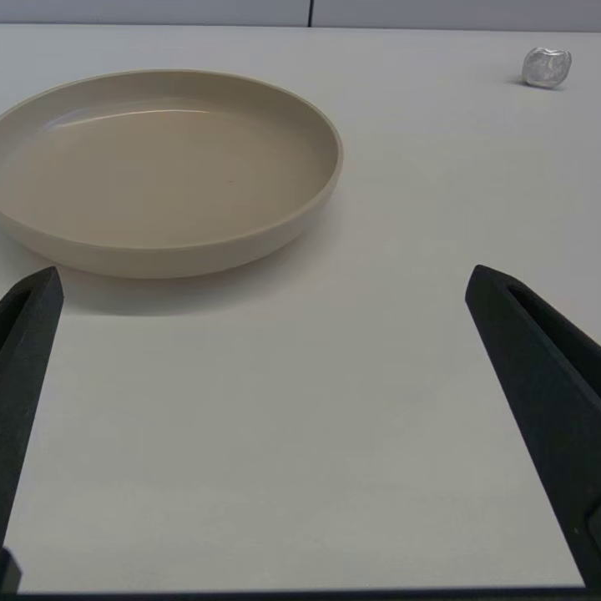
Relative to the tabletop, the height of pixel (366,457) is 0 mm.
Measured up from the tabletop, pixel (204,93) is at 22 mm.
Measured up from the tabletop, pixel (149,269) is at 21 mm.
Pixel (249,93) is 27 mm above the tabletop.
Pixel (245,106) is 20 mm above the tabletop.
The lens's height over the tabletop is 178 mm.
